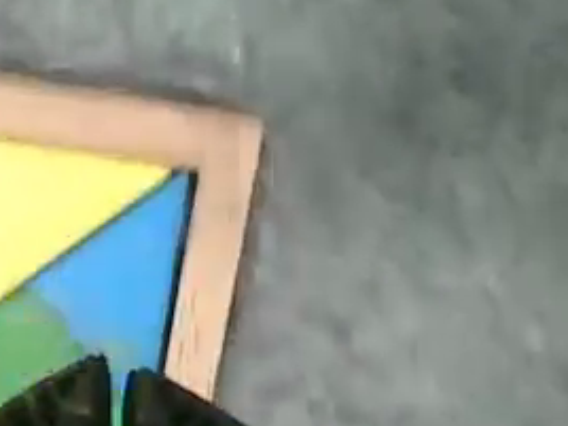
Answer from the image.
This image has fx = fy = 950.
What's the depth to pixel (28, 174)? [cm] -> 15.9 cm.
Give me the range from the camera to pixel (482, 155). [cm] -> 17.2 cm.
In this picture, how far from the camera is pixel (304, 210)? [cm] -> 17.2 cm.
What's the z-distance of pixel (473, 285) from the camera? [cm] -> 17.9 cm.
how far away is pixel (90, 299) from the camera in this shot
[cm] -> 16.5 cm.
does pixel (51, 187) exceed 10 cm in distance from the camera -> Yes.
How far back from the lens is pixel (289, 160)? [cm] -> 16.9 cm.
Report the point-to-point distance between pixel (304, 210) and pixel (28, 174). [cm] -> 4.9 cm.
